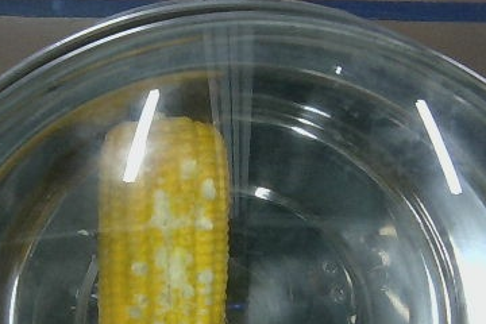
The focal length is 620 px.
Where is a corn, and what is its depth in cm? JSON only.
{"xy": [162, 212], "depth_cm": 22.5}
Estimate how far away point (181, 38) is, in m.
0.189
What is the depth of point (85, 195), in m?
0.222
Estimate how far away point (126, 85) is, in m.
0.200
